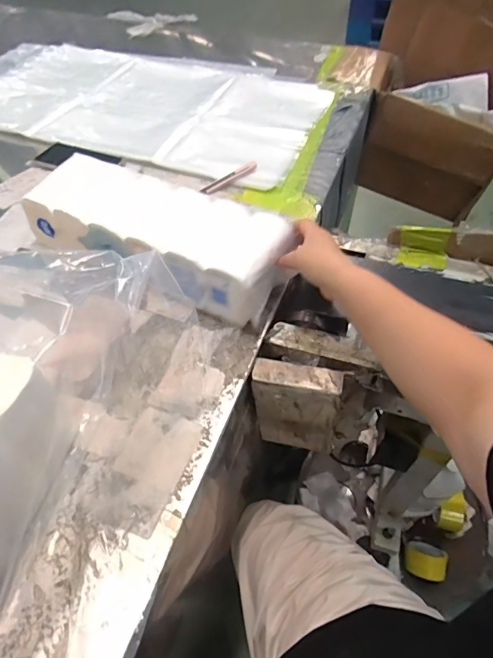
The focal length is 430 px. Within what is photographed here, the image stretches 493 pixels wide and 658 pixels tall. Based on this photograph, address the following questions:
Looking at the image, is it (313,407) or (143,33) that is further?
(143,33)

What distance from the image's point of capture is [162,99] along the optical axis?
979mm

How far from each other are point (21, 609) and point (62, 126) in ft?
2.851

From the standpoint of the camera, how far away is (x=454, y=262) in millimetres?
644

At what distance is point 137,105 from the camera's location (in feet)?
3.154

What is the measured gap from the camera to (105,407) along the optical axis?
0.506m

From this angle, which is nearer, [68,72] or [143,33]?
[68,72]

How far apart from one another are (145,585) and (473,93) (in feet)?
4.027

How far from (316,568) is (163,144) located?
2.572 feet

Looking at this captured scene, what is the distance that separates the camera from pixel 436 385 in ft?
1.338

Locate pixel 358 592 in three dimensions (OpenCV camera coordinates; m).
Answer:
(0.136, 0.320, 0.523)

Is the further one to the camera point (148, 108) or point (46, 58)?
point (46, 58)

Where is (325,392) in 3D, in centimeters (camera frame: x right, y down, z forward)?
(9.6, 7.7, 52.3)

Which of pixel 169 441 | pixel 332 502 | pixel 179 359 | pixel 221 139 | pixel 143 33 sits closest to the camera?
pixel 169 441

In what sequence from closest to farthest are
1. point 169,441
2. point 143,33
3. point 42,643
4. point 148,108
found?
point 42,643 → point 169,441 → point 148,108 → point 143,33

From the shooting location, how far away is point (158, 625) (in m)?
0.889

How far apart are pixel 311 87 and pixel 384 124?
0.769 feet

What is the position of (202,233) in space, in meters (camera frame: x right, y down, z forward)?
(-0.058, -0.126, 0.570)

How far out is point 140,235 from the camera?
22.45 inches

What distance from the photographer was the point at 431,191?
48.10 inches

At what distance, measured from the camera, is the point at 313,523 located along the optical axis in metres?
0.678

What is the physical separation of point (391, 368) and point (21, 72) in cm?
115.8

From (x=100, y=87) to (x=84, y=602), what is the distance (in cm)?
105.0
